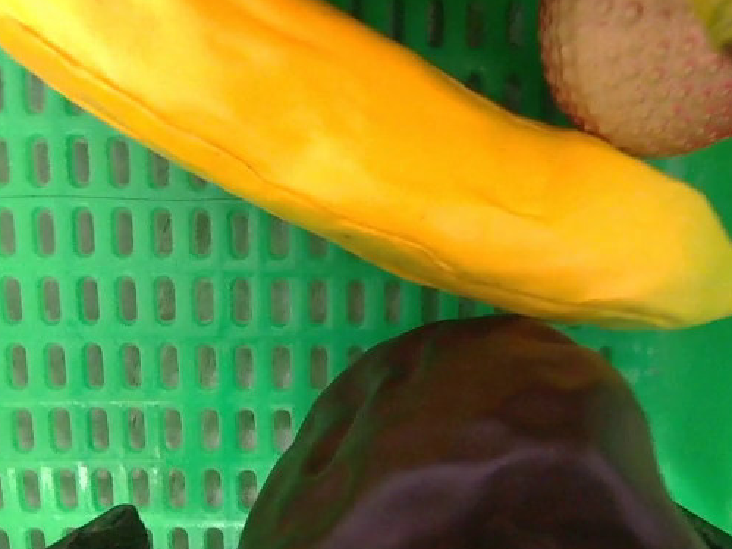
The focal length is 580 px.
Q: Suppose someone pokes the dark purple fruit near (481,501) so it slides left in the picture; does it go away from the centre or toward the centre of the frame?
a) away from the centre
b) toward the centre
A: b
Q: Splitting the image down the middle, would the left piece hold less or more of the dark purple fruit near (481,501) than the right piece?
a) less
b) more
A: a
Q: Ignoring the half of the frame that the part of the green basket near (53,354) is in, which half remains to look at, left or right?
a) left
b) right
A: b
